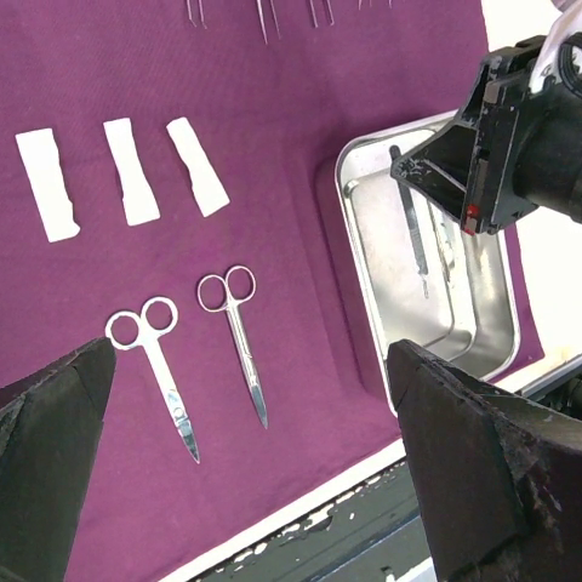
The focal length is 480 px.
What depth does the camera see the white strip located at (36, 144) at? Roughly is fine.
30 cm
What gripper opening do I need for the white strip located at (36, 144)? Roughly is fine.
2 cm
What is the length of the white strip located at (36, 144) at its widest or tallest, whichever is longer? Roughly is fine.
7 cm
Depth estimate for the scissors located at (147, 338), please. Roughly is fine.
35 cm
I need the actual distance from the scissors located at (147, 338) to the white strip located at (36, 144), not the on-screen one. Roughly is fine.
15 cm
